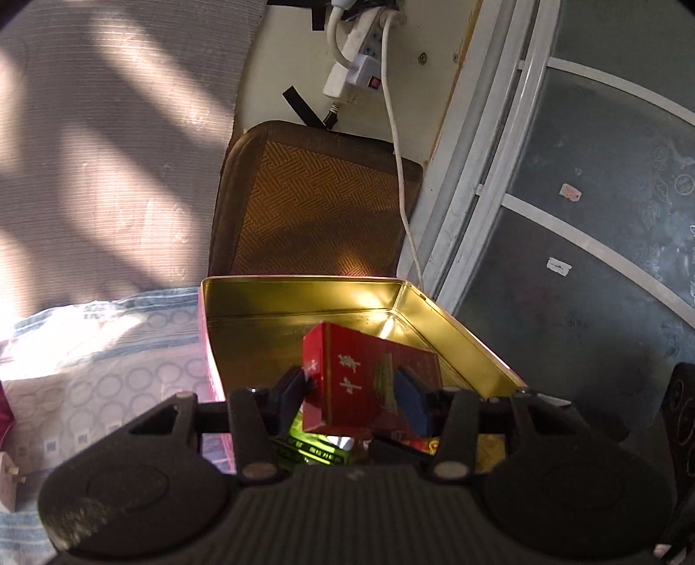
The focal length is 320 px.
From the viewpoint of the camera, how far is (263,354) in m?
0.36

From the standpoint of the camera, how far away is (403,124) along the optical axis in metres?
0.48

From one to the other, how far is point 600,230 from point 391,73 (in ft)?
1.30

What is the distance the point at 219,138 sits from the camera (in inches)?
12.37

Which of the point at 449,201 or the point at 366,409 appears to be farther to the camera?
the point at 449,201

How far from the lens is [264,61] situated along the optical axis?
29.4 centimetres

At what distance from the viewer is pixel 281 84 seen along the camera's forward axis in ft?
1.07

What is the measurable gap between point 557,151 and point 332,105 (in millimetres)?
353

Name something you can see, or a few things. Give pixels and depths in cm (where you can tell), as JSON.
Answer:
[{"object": "glossy red rectangular cardboard pack", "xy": [369, 383]}, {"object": "shiny gold rectangular metal tin", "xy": [304, 300], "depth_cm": 43.1}]

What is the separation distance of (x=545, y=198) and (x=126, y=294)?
61.9cm

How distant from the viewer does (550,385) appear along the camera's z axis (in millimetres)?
462

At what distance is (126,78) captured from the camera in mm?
206

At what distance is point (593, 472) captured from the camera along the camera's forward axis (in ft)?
0.16

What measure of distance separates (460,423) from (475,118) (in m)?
0.60

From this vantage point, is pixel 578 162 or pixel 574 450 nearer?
pixel 574 450

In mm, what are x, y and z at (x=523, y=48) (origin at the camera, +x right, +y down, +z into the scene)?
(312, -465, 404)

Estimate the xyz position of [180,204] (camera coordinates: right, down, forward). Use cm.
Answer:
(-20.6, -11.1, 33.0)
